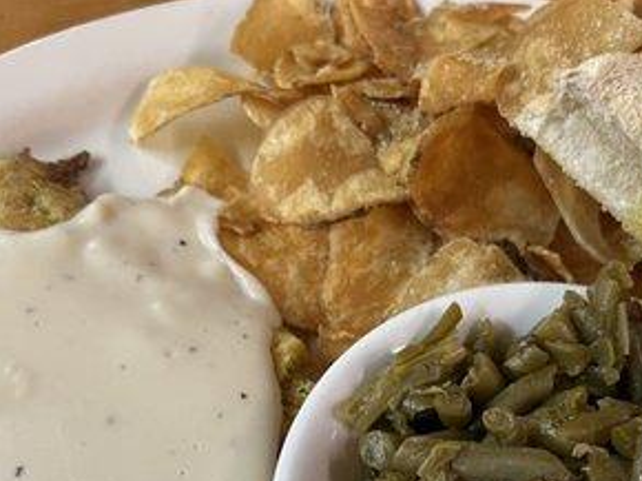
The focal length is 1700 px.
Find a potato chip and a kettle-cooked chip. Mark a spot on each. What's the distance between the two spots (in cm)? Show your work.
Potato chip: at (479, 182), depth ≈ 38.9 cm
Kettle-cooked chip: at (567, 43), depth ≈ 39.0 cm
Gap in the image plane ≈ 3.8 cm
Depth gap = 39.0 − 38.9 = 0.1 cm
Straight-line distance = √(gap in the image plane² + depth gap²) = √(3.8² + 0.1²) = 3.8 cm
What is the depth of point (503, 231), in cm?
39.0
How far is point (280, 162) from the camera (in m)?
0.399
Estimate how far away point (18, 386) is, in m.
0.361
